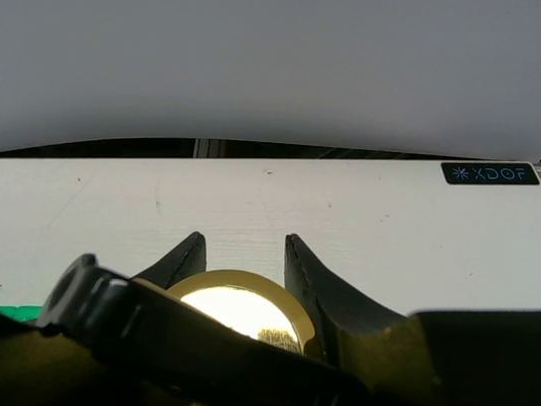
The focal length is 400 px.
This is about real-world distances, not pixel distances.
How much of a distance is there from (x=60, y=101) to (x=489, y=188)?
1.692ft

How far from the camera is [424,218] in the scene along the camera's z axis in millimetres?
439

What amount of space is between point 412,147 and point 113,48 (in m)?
0.368

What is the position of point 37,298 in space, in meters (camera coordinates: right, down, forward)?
(-0.228, 0.094, 0.378)

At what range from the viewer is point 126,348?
55 mm

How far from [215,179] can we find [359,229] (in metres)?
0.174

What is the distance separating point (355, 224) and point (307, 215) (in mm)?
52

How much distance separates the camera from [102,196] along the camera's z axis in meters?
0.449

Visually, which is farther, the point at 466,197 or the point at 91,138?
the point at 91,138

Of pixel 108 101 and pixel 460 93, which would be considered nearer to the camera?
pixel 460 93

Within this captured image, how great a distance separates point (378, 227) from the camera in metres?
0.432

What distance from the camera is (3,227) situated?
424 millimetres

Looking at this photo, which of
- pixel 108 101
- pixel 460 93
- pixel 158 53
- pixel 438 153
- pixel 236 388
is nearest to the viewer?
pixel 236 388

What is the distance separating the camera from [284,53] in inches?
15.79

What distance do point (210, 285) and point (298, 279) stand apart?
25mm

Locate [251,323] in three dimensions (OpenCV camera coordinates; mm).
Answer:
(-4, 25, 81)

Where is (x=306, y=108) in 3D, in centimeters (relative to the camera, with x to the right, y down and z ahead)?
(4.2, -11.0, 46.0)

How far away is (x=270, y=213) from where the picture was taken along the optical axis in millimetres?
440

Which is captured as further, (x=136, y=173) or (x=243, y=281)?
(x=136, y=173)

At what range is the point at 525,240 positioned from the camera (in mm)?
425

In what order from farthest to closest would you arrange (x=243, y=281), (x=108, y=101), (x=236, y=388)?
(x=108, y=101)
(x=243, y=281)
(x=236, y=388)

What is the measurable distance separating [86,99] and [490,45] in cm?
43.8

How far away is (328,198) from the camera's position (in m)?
0.452
